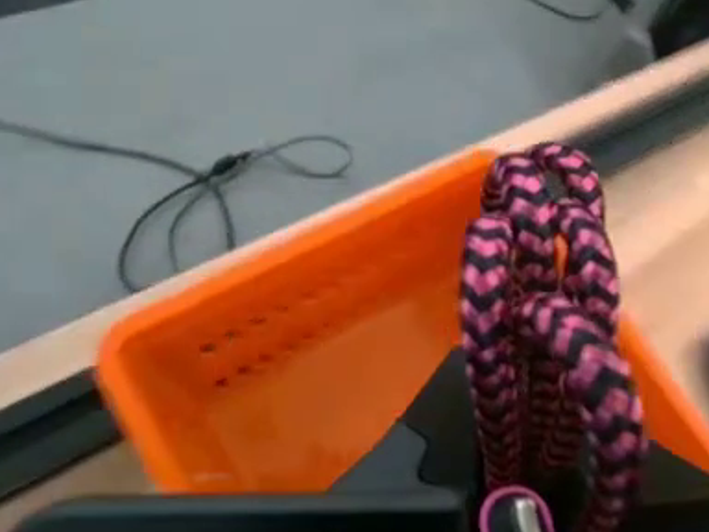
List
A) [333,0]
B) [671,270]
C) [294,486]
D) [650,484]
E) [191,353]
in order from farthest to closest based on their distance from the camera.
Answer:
[333,0], [671,270], [294,486], [191,353], [650,484]

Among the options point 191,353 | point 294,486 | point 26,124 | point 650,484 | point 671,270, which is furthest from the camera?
point 26,124

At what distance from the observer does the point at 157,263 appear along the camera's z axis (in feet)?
3.642

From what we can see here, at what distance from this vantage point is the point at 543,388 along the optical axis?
0.078 meters

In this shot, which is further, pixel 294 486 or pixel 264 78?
pixel 264 78

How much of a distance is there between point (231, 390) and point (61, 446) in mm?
45

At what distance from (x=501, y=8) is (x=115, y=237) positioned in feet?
3.518

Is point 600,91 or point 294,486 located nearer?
point 294,486

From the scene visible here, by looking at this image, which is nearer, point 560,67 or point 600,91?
point 600,91

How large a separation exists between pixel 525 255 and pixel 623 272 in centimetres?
18.9

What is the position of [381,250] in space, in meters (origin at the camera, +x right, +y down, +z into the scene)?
(0.008, -0.004, 0.165)

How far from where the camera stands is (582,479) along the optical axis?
60 mm

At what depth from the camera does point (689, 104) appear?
26.6cm

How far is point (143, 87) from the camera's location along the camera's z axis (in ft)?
4.097

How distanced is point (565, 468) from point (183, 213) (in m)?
1.144

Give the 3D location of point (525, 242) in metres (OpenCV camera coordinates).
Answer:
(0.021, -0.003, 0.071)

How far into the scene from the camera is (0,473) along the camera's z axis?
0.169 m

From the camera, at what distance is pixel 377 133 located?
129.0cm

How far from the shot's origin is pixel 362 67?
135.7 centimetres

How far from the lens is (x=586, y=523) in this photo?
2.31 inches

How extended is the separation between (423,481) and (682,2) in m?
1.460

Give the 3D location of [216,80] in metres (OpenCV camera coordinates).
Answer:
(-0.276, -0.381, 1.284)

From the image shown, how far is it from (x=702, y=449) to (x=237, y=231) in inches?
41.91
